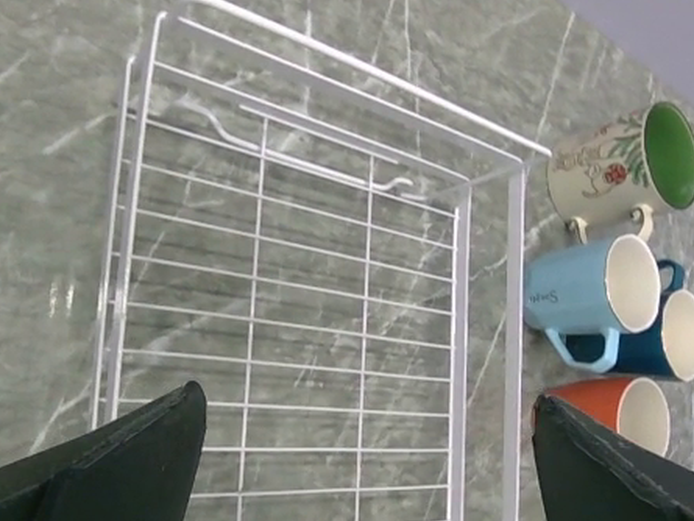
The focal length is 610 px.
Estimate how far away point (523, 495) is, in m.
0.576
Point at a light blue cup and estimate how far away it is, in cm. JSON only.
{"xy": [598, 287], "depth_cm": 49.3}
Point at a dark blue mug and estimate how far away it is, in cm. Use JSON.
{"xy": [669, 350], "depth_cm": 55.6}
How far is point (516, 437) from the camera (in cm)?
41.8
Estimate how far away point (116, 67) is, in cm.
37.7
